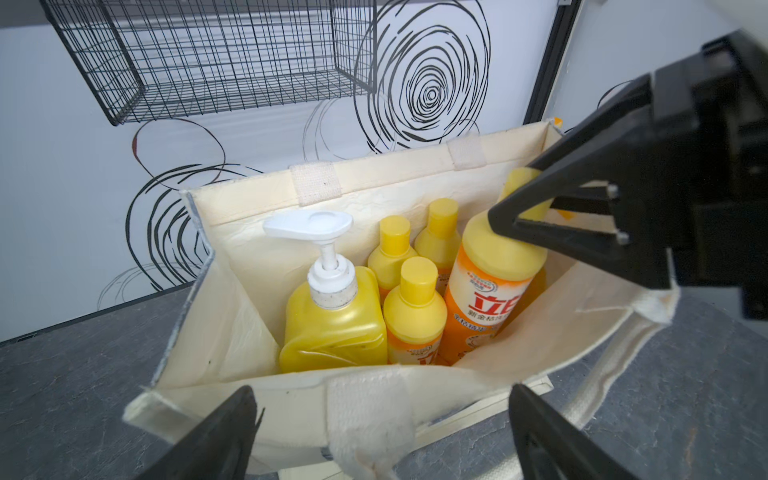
i need the depth for the small yellow bottle at x=414, y=305
(A) 0.206 m (B) 0.368 m (C) 0.656 m

A

Are the gripper and the yellow white-pump bottle at x=334, y=321 aligned to within 0.028 m?
(A) No (B) Yes

A

Give the lateral move that would center the gripper on the small yellow bottle at x=414, y=305.
(A) left: 0.025 m (B) right: 0.025 m

B

From this vantage point, how far off is the yellow white-pump bottle at x=334, y=321?
(A) 2.000 m (B) 0.917 m (C) 0.421 m (D) 0.193 m

D

